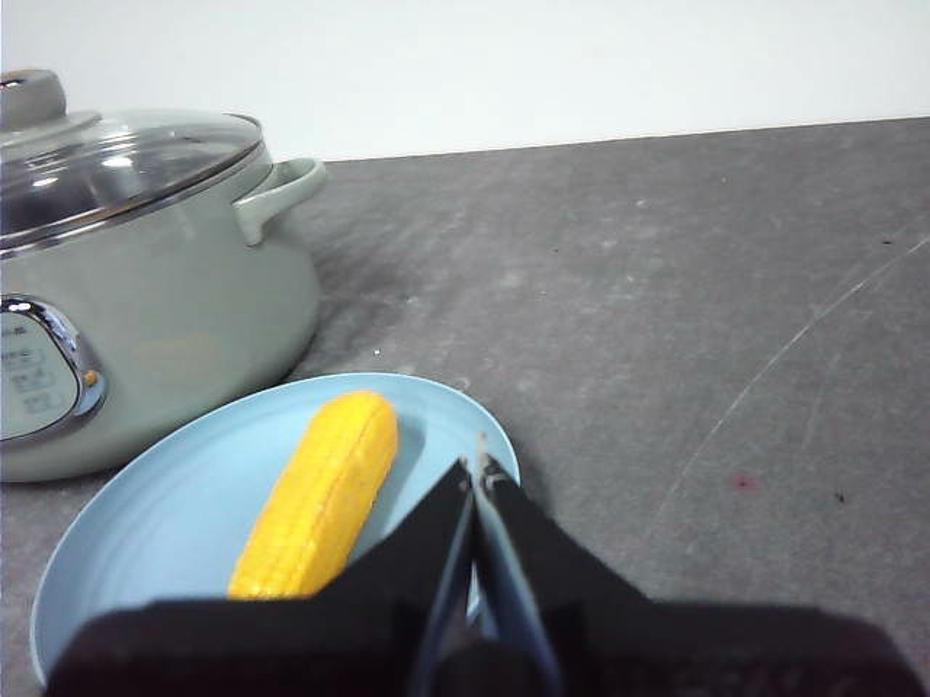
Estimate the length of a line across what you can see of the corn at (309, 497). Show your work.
Real span ≈ 4.0 cm
Opposite edges: (277, 482), (362, 523)
Span in the image = √((362 − 277)² + (523 − 482)²) = 94 px
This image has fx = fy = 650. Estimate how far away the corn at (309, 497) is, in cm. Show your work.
Depth = focal length × real span / span in the image = 650 × 4.0 / 94 = 27.7 cm
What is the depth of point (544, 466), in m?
0.315
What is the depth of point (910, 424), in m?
0.299
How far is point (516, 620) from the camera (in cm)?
8.7
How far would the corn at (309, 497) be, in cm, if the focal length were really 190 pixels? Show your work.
Depth = focal length × real span / span in the image = 190 × 4.0 / 94 = 8.1 cm
